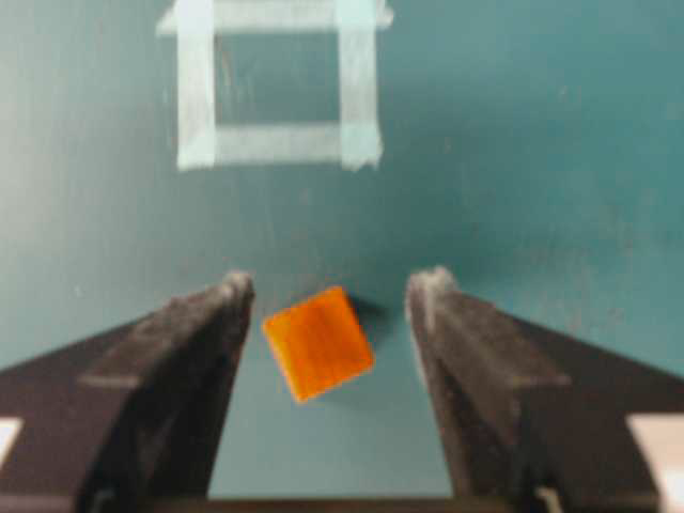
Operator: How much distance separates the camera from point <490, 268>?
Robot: 218 mm
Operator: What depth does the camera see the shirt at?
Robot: shirt not found
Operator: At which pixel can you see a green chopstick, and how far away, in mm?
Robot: not in frame
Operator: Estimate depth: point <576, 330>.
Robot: 216 mm
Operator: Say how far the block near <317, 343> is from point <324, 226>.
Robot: 43 mm
